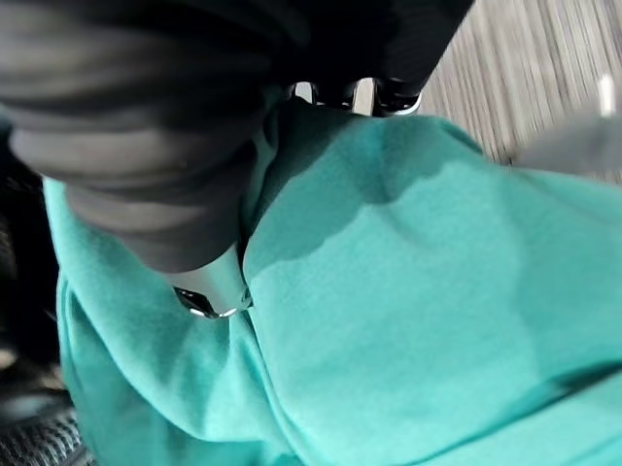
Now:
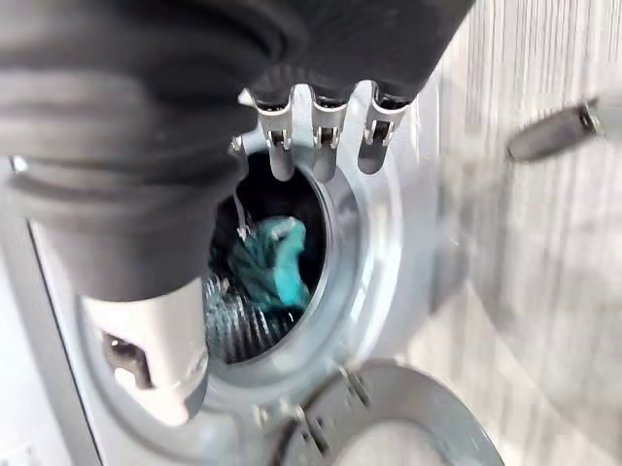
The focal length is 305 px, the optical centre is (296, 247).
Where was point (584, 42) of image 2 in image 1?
[488, 48]
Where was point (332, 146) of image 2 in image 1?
moved
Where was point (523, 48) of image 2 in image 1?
hidden
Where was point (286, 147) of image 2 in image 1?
moved
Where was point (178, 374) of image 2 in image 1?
on the gripper
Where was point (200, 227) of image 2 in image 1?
on the gripper
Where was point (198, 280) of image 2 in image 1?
on the gripper
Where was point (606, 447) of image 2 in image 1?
out of view
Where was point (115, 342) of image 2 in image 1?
on the gripper
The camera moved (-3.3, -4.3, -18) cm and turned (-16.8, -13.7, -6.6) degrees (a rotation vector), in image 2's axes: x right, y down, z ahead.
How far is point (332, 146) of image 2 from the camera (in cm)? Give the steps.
Same point in image 1: it moved, so can't triangulate
Depth by eye ≈ 17.0 cm
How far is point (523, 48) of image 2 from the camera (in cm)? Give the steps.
Same point in image 1: hidden, so can't triangulate
Depth by eye ≈ 48.9 cm
